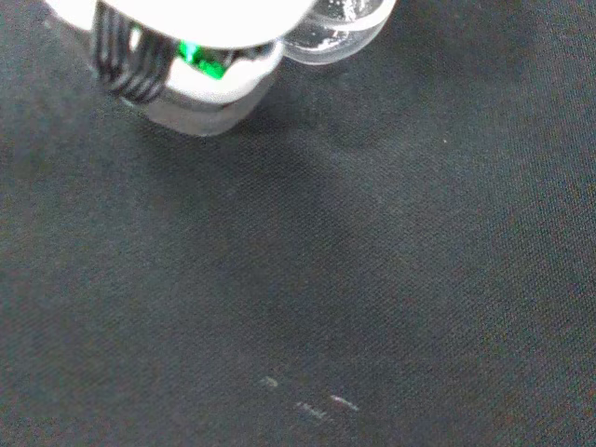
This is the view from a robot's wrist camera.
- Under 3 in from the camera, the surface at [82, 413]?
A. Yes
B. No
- B. No
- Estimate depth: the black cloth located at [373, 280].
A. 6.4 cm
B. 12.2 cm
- B. 12.2 cm
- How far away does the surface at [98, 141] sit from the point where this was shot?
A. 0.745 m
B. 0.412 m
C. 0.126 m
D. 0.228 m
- C. 0.126 m
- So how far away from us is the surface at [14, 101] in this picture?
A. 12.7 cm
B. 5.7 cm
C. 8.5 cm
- A. 12.7 cm
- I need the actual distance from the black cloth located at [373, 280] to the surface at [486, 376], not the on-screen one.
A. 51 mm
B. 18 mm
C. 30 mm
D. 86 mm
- C. 30 mm
